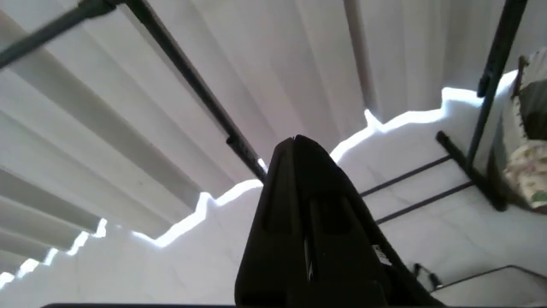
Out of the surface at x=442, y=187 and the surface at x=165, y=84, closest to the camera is the surface at x=165, y=84.
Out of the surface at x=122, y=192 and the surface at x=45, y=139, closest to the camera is the surface at x=45, y=139.
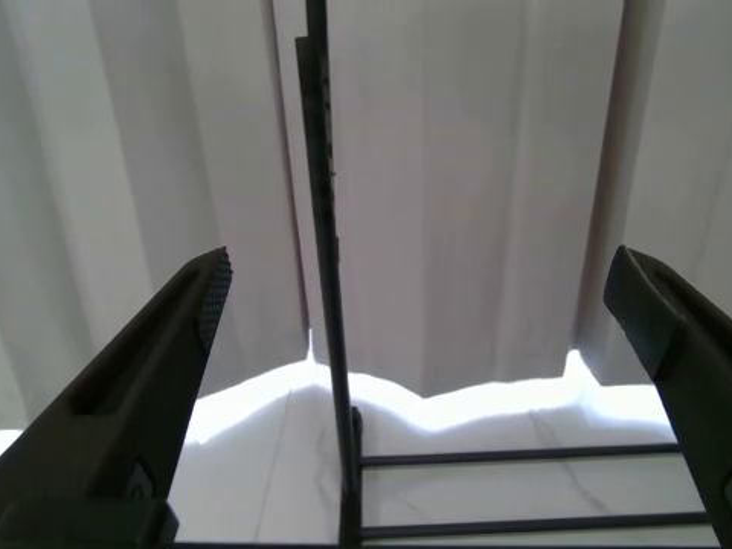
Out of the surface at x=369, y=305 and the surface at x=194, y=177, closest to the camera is the surface at x=194, y=177.
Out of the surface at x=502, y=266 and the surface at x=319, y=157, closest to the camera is the surface at x=319, y=157.
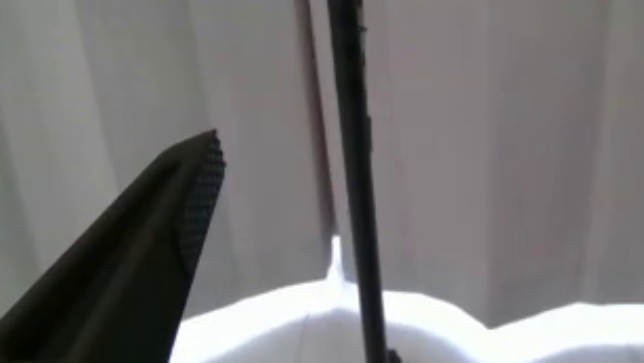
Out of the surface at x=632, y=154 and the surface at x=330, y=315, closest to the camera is the surface at x=632, y=154.
